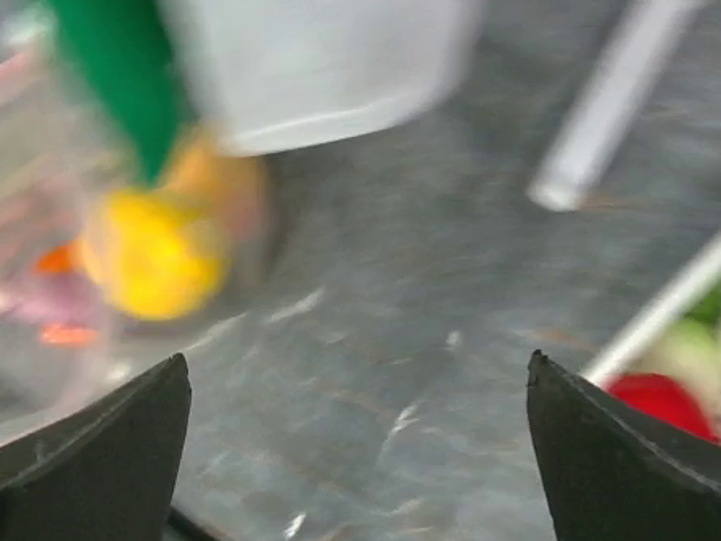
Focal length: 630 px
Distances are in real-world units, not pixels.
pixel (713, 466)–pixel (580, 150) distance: 15 inches
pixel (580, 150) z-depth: 17 inches
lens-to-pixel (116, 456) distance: 4 inches
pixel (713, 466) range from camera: 3 inches
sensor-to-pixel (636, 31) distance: 17 inches
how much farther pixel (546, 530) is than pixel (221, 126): 9 inches
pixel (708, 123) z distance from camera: 17 inches
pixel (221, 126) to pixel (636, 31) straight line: 13 inches
